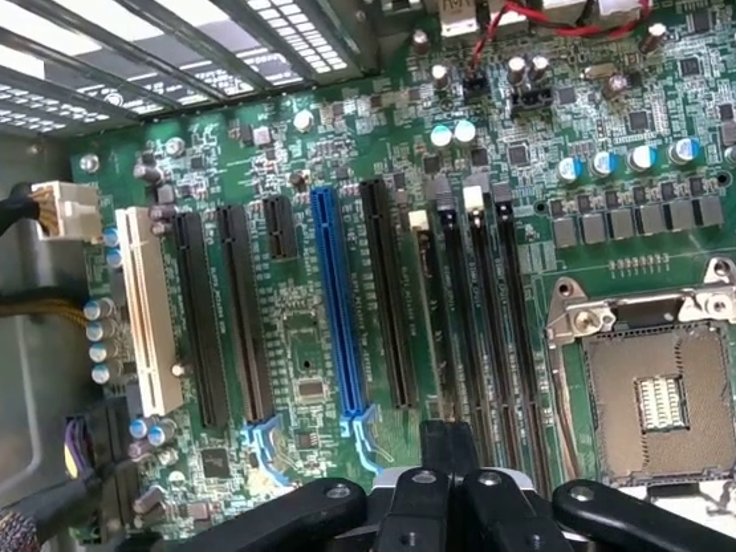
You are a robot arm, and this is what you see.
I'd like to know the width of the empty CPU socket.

0.049 meters

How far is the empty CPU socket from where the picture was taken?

0.195 meters

